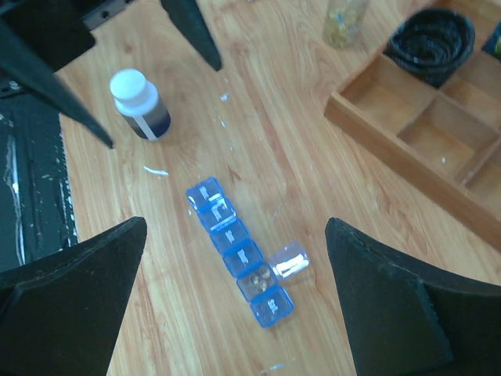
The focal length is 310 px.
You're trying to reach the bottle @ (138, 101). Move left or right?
left

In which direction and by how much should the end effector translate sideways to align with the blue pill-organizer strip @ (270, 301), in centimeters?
2.9 cm right

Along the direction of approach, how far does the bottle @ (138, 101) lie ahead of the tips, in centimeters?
~20.2 cm

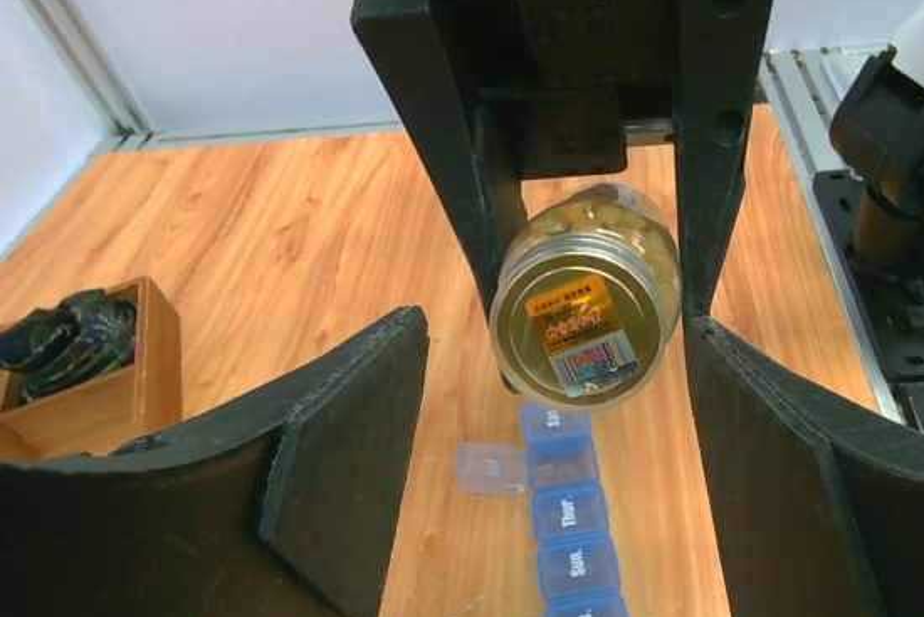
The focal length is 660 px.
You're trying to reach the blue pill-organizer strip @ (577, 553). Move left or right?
right

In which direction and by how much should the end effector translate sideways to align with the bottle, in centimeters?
0.9 cm right

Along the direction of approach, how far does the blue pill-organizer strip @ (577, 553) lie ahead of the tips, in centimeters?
~0.9 cm

